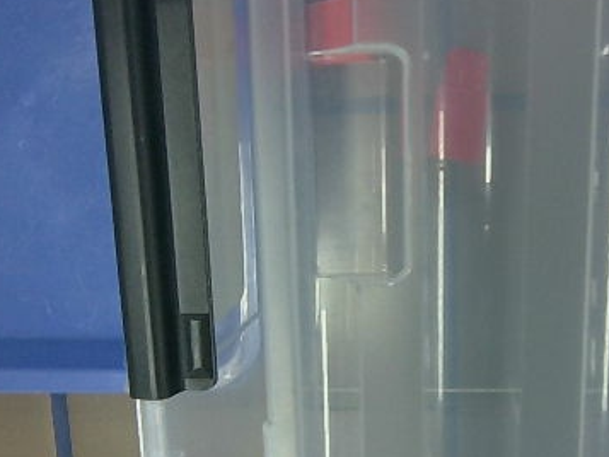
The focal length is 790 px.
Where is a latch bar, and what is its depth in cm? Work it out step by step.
Pixel: (154, 159)
Edges: (107, 150), (200, 141)
Size in pixels = sqrt((200 - 107)^2 + (150 - 141)^2) = 93 px
True size ≈ 3.3 cm
Depth = focal length * true size / size in pixels = 790 * 3.3 / 93 = 28.0 cm
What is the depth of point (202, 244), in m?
0.297
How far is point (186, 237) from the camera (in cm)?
29.4
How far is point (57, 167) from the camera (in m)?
0.458
